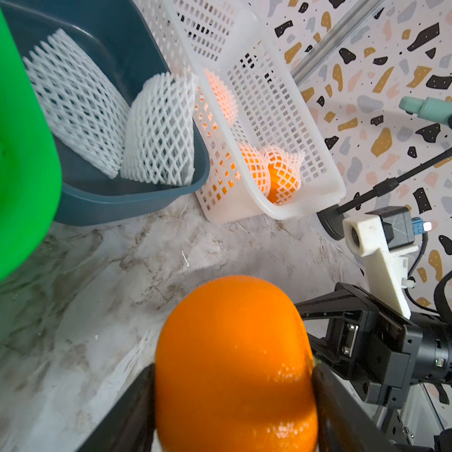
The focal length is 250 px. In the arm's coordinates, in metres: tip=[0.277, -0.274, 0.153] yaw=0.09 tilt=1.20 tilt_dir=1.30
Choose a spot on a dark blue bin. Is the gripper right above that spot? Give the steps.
Dark blue bin: pixel (105, 25)
Where the gripper would land: (233, 378)
Offset right in the picture ≈ -0.100 m
Offset up in the picture ≈ 0.321 m
Picture right, in the arm's axes = (cos(yaw), sin(yaw)) = (cos(0.09), sin(0.09)) = (0.996, 0.090)
Picture up, in the arm's axes = (-sin(yaw), cos(yaw)) = (-0.090, 0.996)
Move = offset right * picture right + offset up * picture up = -0.100 * (0.996, 0.090) + 0.321 * (-0.090, 0.996) = (-0.128, 0.311) m
Goal = tip + move = (0.277, -0.274) + (-0.128, 0.311) = (0.149, 0.037) m
Distance to move = sqrt((-0.128)^2 + 0.311^2) = 0.336 m
Lined up (within 0.02 m)? 0.336 >= 0.02, so no
